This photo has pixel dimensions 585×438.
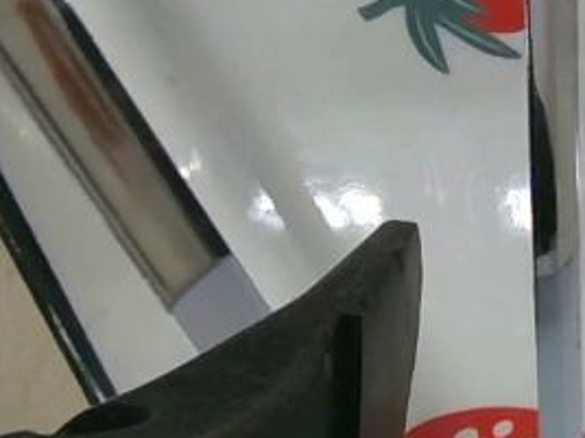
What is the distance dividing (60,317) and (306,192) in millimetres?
58

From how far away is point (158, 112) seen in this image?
20.5 centimetres

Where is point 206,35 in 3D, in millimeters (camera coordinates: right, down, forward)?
(-16, -36, 194)

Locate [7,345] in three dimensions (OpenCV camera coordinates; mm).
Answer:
(-64, 29, 250)

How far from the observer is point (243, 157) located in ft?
0.668

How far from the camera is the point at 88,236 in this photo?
0.721ft

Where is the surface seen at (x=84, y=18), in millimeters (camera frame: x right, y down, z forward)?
(-39, -40, 201)

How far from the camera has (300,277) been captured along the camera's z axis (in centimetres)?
21.2

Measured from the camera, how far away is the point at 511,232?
19.2 cm

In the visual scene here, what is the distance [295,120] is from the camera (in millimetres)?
196

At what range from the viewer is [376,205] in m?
0.199

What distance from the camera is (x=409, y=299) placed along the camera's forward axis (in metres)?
0.139

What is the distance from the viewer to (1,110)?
8.17 inches
